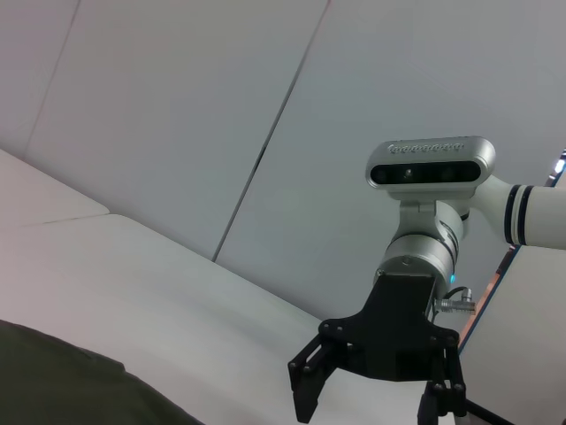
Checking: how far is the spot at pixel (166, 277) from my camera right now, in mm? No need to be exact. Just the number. 721
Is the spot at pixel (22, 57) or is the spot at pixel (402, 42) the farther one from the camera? spot at pixel (22, 57)
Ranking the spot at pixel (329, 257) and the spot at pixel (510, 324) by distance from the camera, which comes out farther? spot at pixel (510, 324)
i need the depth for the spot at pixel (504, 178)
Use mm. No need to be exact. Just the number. 769
